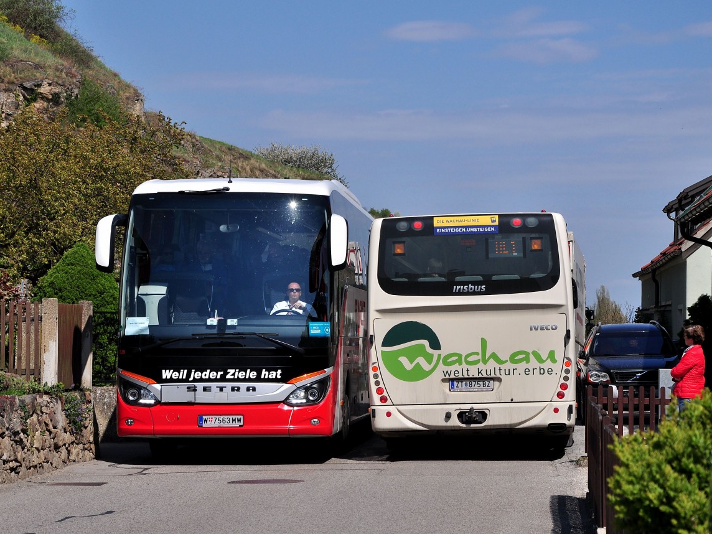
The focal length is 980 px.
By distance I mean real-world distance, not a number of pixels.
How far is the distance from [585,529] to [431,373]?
5.12 meters

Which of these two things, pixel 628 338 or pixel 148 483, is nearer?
pixel 148 483

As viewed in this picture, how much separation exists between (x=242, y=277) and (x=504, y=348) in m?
3.46

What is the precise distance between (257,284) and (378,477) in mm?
2844

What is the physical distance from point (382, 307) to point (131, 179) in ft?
64.0

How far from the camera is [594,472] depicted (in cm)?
785

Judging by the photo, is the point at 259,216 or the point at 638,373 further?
the point at 638,373

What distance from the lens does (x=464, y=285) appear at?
12768mm

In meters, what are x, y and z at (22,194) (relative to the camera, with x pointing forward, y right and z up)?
(27.69, -9.36, 2.04)

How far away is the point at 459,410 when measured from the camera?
12573mm

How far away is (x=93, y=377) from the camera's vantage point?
715 inches

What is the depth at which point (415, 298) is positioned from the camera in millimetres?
12778

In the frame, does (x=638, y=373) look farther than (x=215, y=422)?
Yes

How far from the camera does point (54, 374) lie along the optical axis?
13.9 meters

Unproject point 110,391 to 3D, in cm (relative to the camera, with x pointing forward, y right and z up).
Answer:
(1567, -390, -197)

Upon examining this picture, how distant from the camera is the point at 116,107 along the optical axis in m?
57.4

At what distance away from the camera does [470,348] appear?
12682 mm

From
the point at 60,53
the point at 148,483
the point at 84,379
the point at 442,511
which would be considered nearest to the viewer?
the point at 442,511

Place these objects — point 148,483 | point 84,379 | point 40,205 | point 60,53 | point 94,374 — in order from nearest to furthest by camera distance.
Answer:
point 148,483, point 84,379, point 94,374, point 40,205, point 60,53

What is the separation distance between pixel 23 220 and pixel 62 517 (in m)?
20.4

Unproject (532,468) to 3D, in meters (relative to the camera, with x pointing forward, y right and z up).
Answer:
(12.11, 2.17, -2.49)

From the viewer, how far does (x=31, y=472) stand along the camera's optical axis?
11.8 meters

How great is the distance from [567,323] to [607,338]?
7.20 metres
